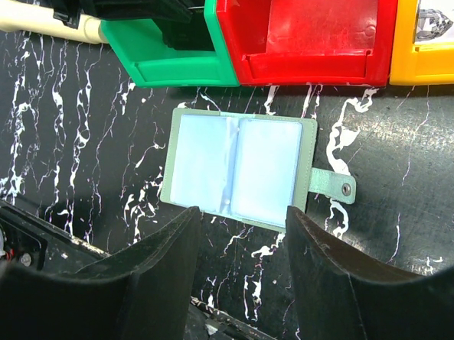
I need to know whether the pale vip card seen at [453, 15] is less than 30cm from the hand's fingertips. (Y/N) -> Y
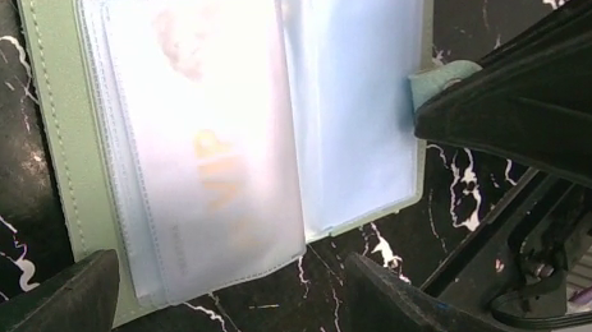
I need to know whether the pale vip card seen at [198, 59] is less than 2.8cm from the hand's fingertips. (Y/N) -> N
